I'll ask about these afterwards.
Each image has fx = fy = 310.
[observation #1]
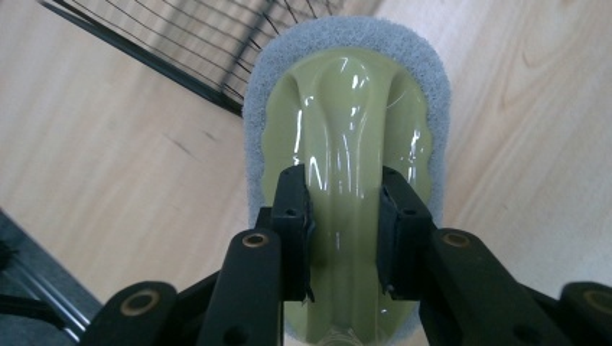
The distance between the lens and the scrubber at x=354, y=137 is 8.9 centimeters.
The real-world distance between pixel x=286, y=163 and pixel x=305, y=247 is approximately 4.0 centimeters.
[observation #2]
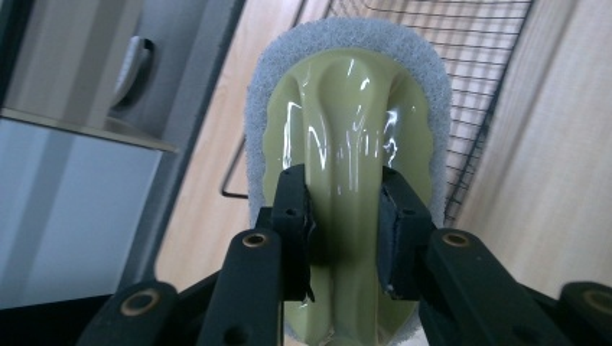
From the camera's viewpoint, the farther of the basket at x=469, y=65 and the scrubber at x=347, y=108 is the basket.
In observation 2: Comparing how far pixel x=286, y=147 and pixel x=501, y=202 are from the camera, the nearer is pixel x=286, y=147.
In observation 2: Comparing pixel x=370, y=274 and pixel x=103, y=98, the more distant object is pixel x=103, y=98.
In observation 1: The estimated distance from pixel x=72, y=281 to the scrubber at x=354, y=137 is 31.0 centimeters.
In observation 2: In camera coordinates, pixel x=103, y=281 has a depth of 135.4 centimeters.
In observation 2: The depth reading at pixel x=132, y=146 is 129.9 centimeters.
